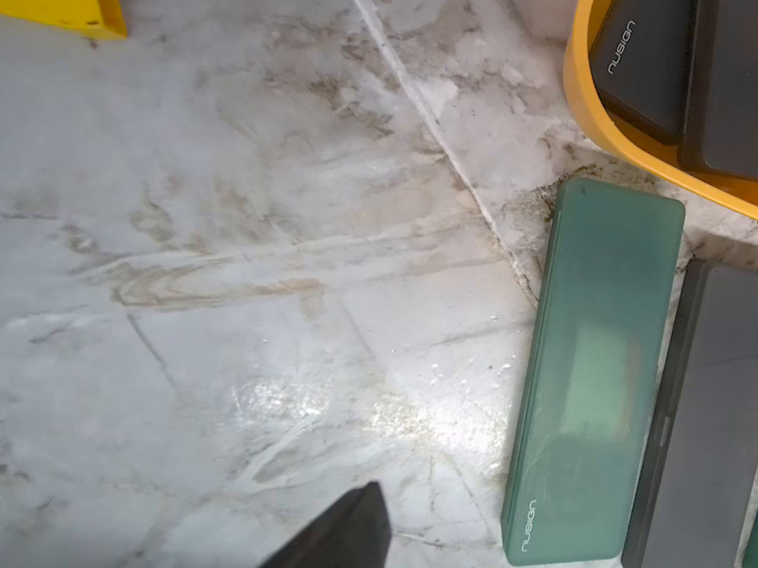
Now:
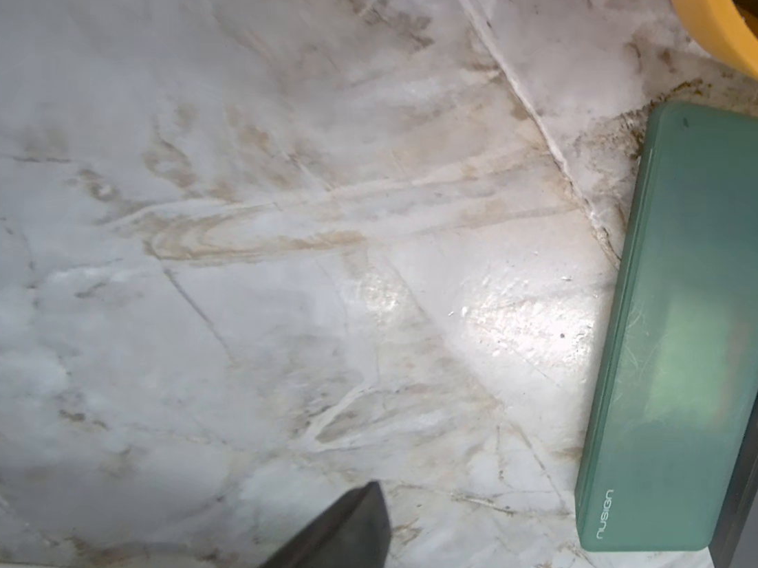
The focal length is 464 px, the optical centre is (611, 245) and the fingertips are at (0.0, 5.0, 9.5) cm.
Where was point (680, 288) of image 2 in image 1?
[586, 321]
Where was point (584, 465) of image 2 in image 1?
[509, 487]
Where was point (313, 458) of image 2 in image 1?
[247, 500]
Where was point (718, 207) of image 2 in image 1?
[610, 255]
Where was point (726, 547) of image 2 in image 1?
[636, 553]
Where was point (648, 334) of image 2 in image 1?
[561, 358]
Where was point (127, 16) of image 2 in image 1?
[139, 105]
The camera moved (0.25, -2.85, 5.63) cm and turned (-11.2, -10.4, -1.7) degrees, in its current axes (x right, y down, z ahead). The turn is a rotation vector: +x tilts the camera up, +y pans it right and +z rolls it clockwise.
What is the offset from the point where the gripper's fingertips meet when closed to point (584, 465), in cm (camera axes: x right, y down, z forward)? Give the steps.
In image 1: (509, 487)
Lens distortion: small
Corrected for the turn = (509, 487) rotated by (11.2, 10.4, 1.7) degrees = (594, 375)
Shift in y = 375 − 465 = -90 px
Pixels from centre = 375 − 245 = 130 px
Depth = (focal length × move down − pixels from centre × move ahead) / shift = (464 × (-2.85) − 130 × 5.63) / (-90) = (-1322.4 − 731.9) / (-90) = -2054.3 / (-90) = 22.8 cm
Right of the camera ≈ -1.3 cm
Down from the camera ≈ 10.1 cm
From the fingertips = (right, down, depth) − fingertips = (-1.3, 10.1, 22.8) − (0.0, 5.0, 9.5) = (-1.3, 5.1, 13.3) cm
Would the fingertips close on that exact spot? no
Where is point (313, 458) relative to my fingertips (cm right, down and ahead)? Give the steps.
In image 1: (247, 500)
Lens distortion: small
Corrected for the turn = (247, 500) rotated by (11.2, 10.4, 1.7) degrees = (383, 364)
Shift in y = 364 − 458 = -94 px
Pixels from centre = 364 − 245 = 119 px
Depth = (focal length × move down − pixels from centre × move ahead) / shift = (464 × (-2.85) − 119 × 5.63) / (-94) = (-1322.4 − 669.97) / (-94) = -1992.37 / (-94) = 21.2 cm
Right of the camera ≈ -13.6 cm
Down from the camera ≈ 9.1 cm
From the fingertips = (right, down, depth) − fingertips = (-13.6, 9.1, 21.2) − (0.0, 5.0, 9.5) = (-13.6, 4.1, 11.7) cm
Would the fingertips close on that exact spot? no
